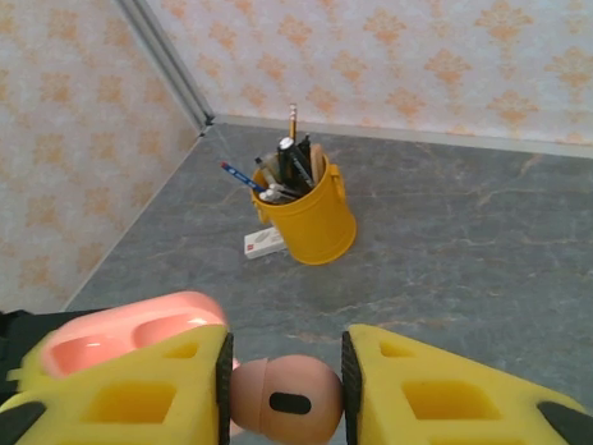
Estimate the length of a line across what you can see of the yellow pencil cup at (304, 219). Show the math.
Real size ≈ 8.7 cm
Opposite edges: (279, 232), (345, 200)
Size in pixels = √((345 - 279)² + (232 - 200)²) = 73 px
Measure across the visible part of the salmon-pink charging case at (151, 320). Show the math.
Real size ≈ 5.7 cm
Opposite edges: (40, 356), (213, 301)
Size in pixels = √((213 - 40)² + (356 - 301)²) = 182 px
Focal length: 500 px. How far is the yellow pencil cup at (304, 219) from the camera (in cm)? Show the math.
Distance = focal length · real size / size in pixels = 500 · 8.7 / 73 = 59.6 cm
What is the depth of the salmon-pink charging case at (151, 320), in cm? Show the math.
Distance = focal length · real size / size in pixels = 500 · 5.7 / 182 = 15.7 cm
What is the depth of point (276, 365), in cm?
9.2
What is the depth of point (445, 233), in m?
0.575
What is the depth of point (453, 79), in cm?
64.1
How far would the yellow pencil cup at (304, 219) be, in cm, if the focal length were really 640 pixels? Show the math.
Distance = focal length · real size / size in pixels = 640 · 8.7 / 73 = 76.3 cm
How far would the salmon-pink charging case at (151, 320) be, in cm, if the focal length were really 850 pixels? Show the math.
Distance = focal length · real size / size in pixels = 850 · 5.7 / 182 = 26.6 cm
